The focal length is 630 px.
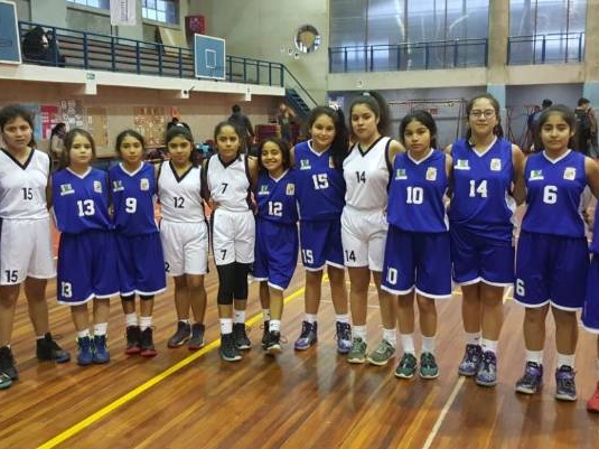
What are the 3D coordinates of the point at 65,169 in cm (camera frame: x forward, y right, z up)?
(415, -155, 36)

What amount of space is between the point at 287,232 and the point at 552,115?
184 cm

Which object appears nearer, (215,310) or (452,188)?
(452,188)

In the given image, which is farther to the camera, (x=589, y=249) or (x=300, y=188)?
(x=300, y=188)

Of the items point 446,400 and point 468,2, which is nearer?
point 446,400

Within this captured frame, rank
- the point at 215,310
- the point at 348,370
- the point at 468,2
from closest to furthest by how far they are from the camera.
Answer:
the point at 348,370
the point at 215,310
the point at 468,2

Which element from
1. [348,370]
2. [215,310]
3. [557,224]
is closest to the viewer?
[557,224]

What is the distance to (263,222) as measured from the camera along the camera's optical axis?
4.38 metres

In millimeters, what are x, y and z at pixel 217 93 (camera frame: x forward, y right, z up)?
(20220, -2630, 4213)

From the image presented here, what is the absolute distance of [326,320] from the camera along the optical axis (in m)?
5.36

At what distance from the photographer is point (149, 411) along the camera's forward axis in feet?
12.0

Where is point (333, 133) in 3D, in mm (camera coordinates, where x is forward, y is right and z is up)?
(4181, 222, 601)

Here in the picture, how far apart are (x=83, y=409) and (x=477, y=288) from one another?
2466mm

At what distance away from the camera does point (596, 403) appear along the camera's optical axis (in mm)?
3561

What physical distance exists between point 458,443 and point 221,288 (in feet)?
6.28

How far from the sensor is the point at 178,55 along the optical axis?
1819 centimetres

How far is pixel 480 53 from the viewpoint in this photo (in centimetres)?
2151

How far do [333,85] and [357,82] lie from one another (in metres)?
0.98

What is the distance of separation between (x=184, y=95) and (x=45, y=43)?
4859mm

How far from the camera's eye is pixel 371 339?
492cm

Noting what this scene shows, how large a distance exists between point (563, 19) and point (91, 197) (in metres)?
20.3

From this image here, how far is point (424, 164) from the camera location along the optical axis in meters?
3.80

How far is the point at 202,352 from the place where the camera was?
182 inches
